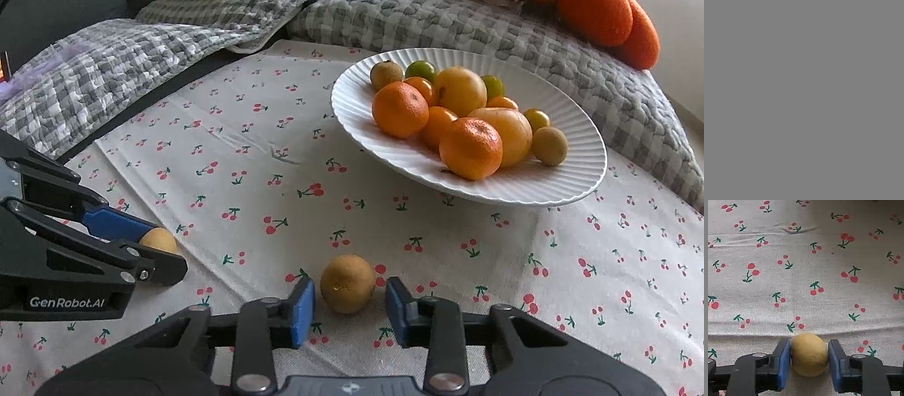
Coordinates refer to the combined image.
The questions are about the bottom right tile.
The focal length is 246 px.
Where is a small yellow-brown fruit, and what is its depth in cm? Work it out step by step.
Location: (809, 354)
Endpoints: (808, 332), (809, 377)
Apparent span = sqrt((809 - 808)^2 + (377 - 332)^2) = 45 px
True span ≈ 2.8 cm
Depth = focal length * true span / apparent span = 246 * 2.8 / 45 = 15.3 cm
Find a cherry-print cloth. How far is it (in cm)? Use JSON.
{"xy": [750, 234], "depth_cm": 22.1}
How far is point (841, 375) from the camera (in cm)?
9.7
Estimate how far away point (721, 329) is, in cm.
17.6
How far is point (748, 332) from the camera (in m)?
0.175
